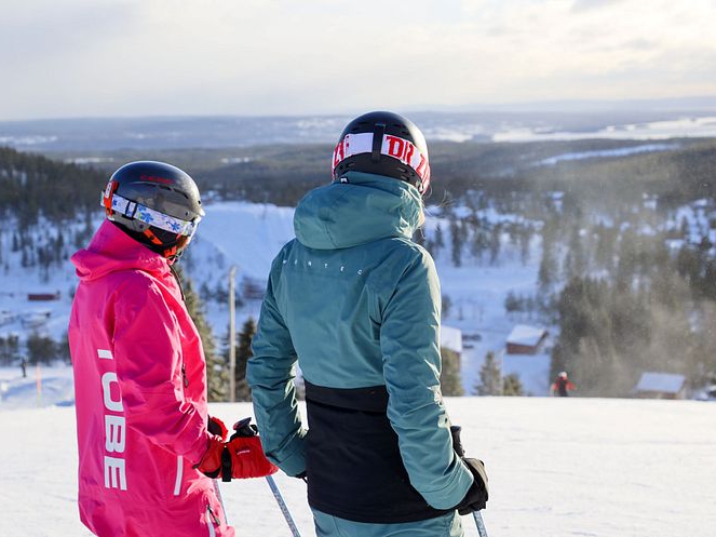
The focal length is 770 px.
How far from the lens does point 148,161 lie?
8.03 feet

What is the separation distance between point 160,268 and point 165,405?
0.40 metres

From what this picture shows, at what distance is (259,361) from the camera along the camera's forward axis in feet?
6.75

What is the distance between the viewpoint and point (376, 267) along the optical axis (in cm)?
171

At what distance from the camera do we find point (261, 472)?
2.21 meters

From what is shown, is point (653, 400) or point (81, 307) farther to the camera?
point (653, 400)

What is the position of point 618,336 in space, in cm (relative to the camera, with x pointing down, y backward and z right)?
(512, -5756, 1960)

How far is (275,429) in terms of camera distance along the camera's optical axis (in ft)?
6.83

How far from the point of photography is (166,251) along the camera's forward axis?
2.36 meters

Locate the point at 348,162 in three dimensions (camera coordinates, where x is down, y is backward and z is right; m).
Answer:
(-0.26, -1.88, -0.02)

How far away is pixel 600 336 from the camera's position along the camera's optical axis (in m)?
58.0

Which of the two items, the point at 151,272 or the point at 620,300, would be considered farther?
the point at 620,300

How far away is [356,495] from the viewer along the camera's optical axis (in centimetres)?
180

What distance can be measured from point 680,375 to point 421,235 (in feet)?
175

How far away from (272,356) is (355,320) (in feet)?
1.31

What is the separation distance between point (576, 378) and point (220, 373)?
3055 cm

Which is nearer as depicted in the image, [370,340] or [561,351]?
[370,340]

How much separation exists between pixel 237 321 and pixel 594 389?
35.7 meters

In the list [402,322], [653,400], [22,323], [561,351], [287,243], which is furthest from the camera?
[22,323]

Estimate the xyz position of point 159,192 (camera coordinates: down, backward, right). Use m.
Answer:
(-0.23, -2.34, -0.61)

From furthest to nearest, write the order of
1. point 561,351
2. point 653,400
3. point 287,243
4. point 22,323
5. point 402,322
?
point 22,323 > point 561,351 > point 653,400 > point 287,243 > point 402,322

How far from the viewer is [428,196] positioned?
2.10m

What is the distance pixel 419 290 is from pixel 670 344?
60.9 meters
